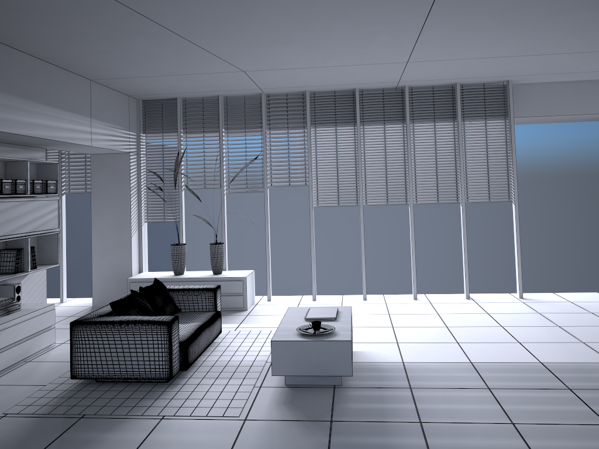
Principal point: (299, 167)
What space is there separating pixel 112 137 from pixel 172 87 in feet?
3.46

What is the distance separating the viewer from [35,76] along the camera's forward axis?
5.32 meters

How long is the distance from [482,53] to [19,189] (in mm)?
5258

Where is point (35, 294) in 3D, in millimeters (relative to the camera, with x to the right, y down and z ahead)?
(-3155, 1527, 6159)

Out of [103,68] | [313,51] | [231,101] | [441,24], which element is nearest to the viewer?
[441,24]

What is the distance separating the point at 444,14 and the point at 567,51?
2238 millimetres

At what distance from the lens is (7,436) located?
3476mm

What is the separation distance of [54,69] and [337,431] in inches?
183

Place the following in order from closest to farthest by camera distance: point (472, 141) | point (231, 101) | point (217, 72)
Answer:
point (217, 72) < point (472, 141) < point (231, 101)

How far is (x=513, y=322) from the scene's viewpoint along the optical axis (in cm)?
592

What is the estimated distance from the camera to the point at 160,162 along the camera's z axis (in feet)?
25.8

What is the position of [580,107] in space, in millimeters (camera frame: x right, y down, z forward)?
(4074, -869, 7472)

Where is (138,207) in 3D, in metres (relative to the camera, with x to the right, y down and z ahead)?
(-2.41, 0.61, 7.74)

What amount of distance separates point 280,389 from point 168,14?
316 centimetres

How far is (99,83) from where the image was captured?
21.8 ft

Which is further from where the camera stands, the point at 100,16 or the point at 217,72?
the point at 217,72

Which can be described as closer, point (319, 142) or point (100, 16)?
point (100, 16)

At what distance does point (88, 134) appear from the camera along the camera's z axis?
635 centimetres

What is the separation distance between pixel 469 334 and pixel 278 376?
2257 mm

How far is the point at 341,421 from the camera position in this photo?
3.55 m

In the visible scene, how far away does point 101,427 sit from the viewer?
11.7ft

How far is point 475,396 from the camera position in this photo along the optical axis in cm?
388

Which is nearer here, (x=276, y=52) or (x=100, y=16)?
(x=100, y=16)
